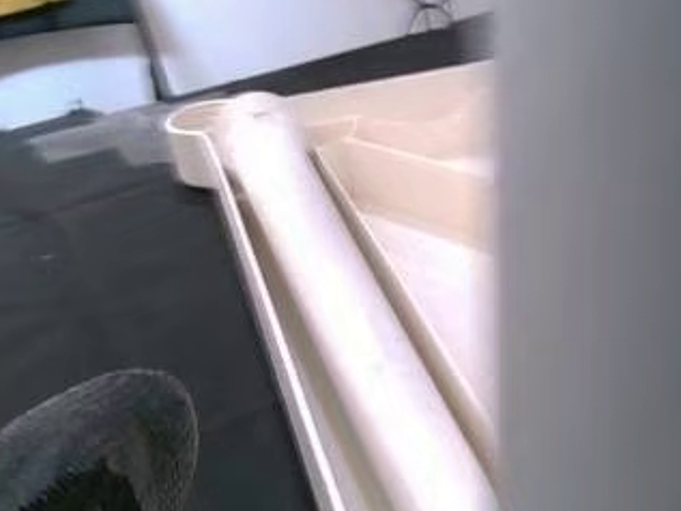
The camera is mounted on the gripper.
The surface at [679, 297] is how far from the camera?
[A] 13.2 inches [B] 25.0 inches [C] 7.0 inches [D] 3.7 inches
D
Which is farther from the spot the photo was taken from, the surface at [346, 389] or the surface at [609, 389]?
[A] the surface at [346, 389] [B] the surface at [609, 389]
A
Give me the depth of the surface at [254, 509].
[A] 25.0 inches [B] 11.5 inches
B
